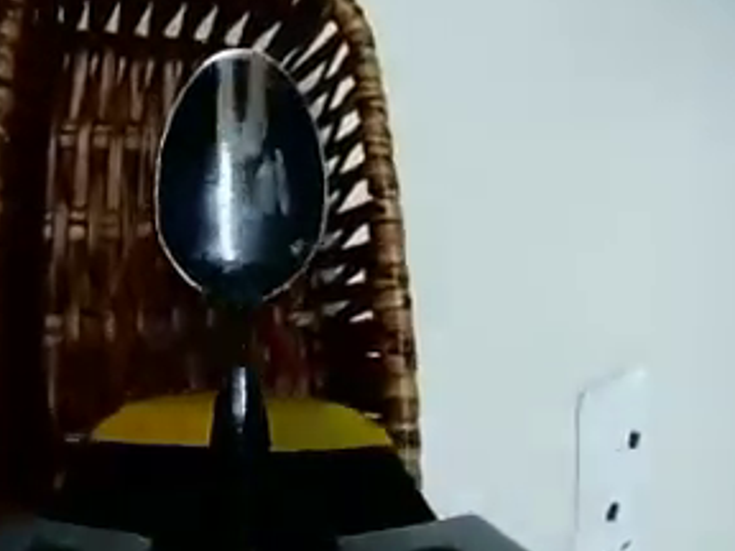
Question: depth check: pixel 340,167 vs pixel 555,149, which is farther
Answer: pixel 555,149

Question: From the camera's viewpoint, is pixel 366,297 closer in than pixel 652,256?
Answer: yes

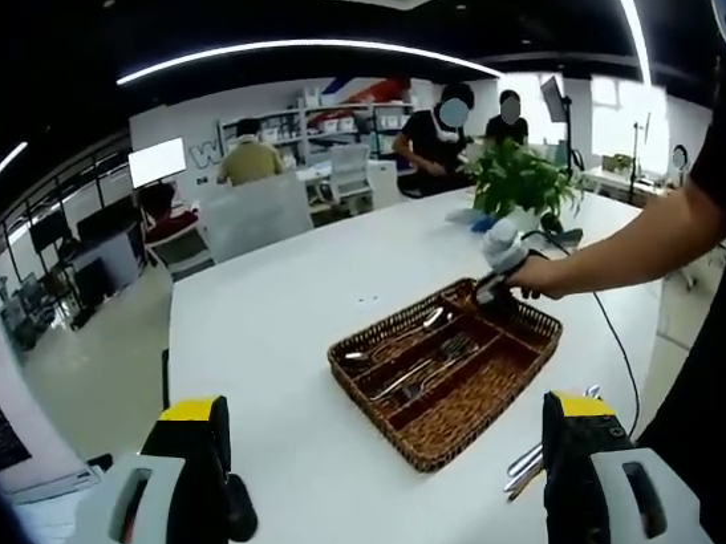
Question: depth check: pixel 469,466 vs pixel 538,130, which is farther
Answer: pixel 538,130

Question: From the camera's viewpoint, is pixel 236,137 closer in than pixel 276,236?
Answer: no

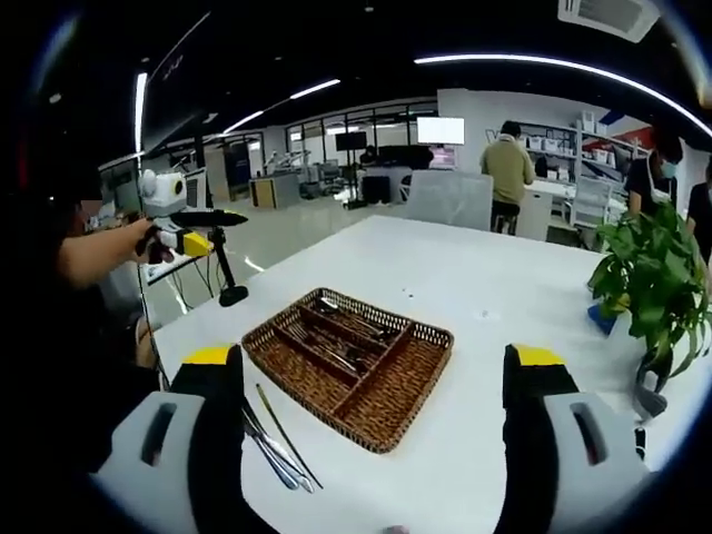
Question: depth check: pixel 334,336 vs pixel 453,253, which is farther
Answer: pixel 453,253

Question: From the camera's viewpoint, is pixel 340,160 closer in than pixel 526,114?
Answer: no

